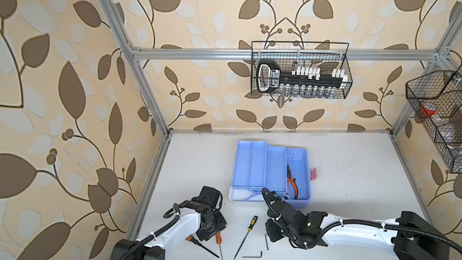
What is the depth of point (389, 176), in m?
1.065
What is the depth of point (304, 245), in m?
0.607
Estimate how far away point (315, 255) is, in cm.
84.8
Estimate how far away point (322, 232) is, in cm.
57.9
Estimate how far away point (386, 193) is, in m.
1.007
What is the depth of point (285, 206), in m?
0.659
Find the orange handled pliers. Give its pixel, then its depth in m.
(289, 179), 1.032 m
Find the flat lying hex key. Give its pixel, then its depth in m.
(260, 256), 0.842 m
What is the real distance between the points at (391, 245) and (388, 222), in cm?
4.7
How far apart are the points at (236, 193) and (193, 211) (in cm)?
38.7
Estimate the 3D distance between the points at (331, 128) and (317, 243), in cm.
77.9
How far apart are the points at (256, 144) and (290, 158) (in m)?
0.185
